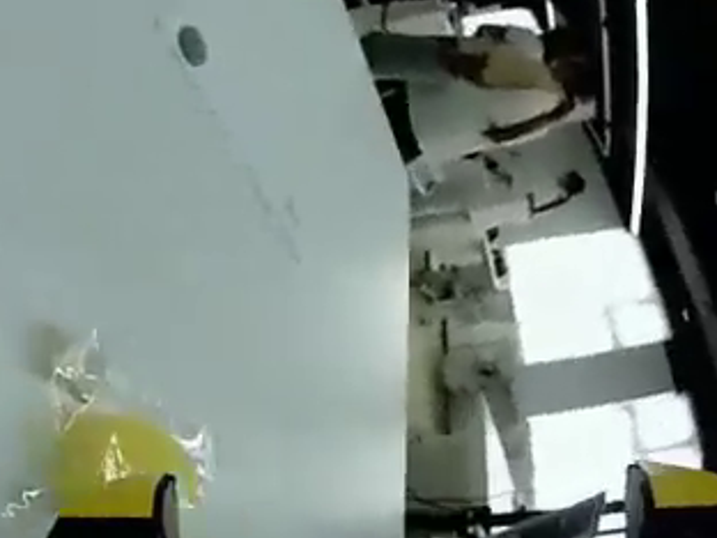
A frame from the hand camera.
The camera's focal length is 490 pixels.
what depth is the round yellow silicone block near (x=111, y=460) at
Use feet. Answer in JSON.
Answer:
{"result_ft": 0.7}
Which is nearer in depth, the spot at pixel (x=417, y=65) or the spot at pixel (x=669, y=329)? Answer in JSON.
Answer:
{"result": "spot at pixel (x=417, y=65)"}
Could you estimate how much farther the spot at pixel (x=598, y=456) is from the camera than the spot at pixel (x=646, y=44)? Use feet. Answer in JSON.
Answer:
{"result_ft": 2.2}
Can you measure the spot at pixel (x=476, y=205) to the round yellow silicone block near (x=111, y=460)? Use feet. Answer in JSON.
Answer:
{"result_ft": 11.4}
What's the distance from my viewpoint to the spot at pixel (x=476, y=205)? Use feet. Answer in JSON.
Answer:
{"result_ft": 11.5}
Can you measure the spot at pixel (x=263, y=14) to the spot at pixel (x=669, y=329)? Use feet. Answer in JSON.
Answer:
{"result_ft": 18.5}
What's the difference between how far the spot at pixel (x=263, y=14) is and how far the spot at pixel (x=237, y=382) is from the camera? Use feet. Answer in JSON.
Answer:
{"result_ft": 0.5}
